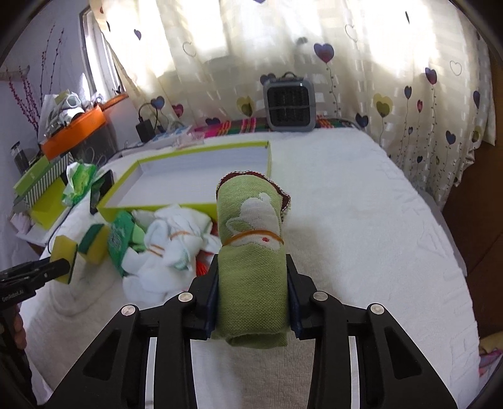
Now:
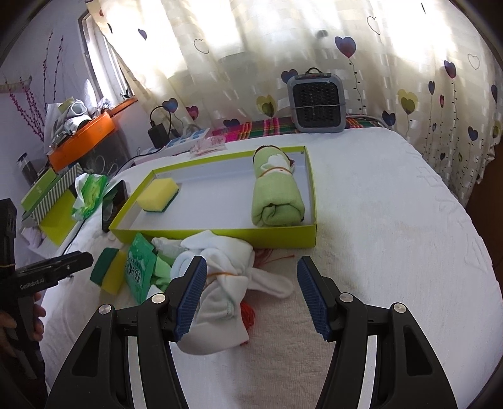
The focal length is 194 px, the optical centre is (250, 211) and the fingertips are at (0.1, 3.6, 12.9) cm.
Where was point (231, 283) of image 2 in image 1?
[187, 241]
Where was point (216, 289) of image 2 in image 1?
[176, 245]
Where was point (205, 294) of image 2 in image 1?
[167, 250]
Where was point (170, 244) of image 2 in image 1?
[145, 214]
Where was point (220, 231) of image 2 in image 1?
[186, 205]
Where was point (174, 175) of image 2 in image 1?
[156, 165]
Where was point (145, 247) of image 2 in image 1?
[126, 218]
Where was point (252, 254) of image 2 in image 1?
[210, 224]
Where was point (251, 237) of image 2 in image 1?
[211, 211]
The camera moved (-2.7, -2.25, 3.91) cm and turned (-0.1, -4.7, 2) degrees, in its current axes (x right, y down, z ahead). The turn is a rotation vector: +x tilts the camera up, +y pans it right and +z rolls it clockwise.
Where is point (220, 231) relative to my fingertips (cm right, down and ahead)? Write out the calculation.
In image 1: (186, 205)
Lens distortion: small
Corrected for the turn = (186, 205) rotated by (0.1, 4.7, -2) degrees = (203, 207)
Shift in y = 207 - 231 = -24 px
Pixels from centre = 207 - 211 = -4 px
Depth = (focal length * move down - pixels from centre * move ahead) / shift = (194 * (-2.25) - (-4) * 3.91) / (-24) = (-436.5 - (-15.64)) / (-24) = -420.86 / (-24) = 17.5 cm
Right of the camera = (x - centre x) * depth / focal length = (220 - 250) * 17.5 / 194 = -2.7 cm
Down from the camera = (y - centre y) * depth / focal length = (231 - 211) * 17.5 / 194 = 1.8 cm
From the fingertips = (right, down, depth) - fingertips = (-2.7, 1.8, 17.5) - (0.1, 3.6, 12.9) = (-2.8, -1.8, 4.6) cm
Would closing now pinch that exact spot? no
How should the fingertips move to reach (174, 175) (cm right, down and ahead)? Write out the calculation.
In image 1: (156, 165)
Lens distortion: too large to triangulate
Depth ≈ 32.4 cm
Right of the camera ≈ -13.5 cm
Down from the camera ≈ -6.4 cm
From the fingertips = (right, down, depth) - fingertips = (-13.5, -6.4, 32.4) - (0.1, 3.6, 12.9) = (-13.6, -10.0, 19.5) cm
Would closing now pinch that exact spot? no
